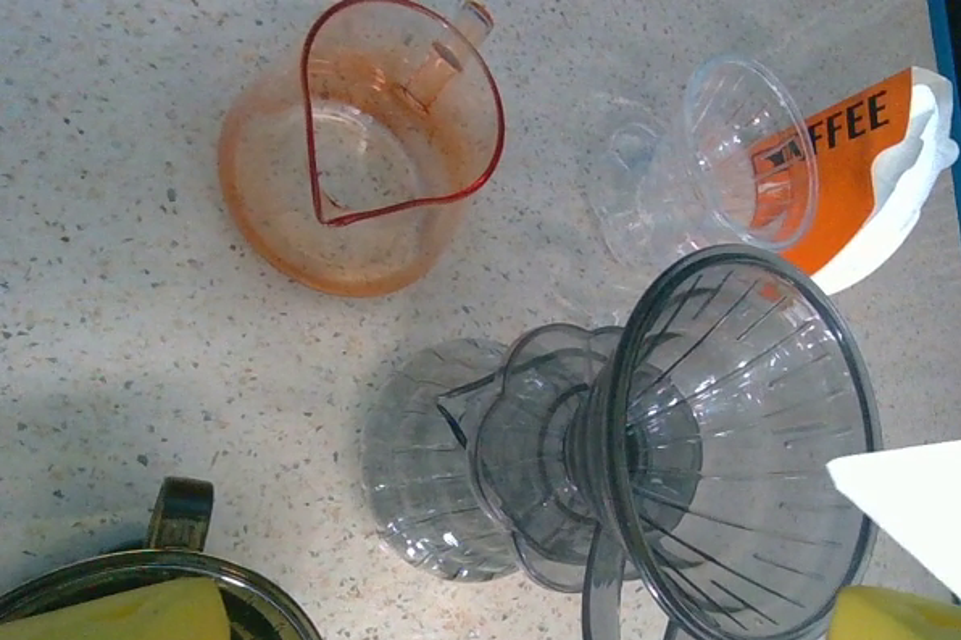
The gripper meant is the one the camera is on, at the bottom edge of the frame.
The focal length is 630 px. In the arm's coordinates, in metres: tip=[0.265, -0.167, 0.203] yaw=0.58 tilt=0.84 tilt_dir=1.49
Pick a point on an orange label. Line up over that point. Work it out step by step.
Orange label: at (865, 124)
Going straight down, the gripper lands at: (256, 532)
Gap right in the picture ≈ 0.320 m
Gap up in the picture ≈ 0.241 m
Picture right, in the arm's axes = (cos(yaw), sin(yaw)) = (cos(0.58), sin(0.58)) = (0.836, 0.548)
Picture up, in the arm's axes = (-sin(yaw), cos(yaw)) = (-0.548, 0.836)
Move = gap right × picture right + gap up × picture up = 0.320 × (0.836, 0.548) + 0.241 × (-0.548, 0.836) = (0.135, 0.377) m
New position = tip + move = (0.265, -0.167) + (0.135, 0.377) = (0.400, 0.210) m
Length of the move = √(0.135² + 0.377²) = 0.400 m
Lined up before moving (within 0.02 m)? 0.400 ≥ 0.02, so no
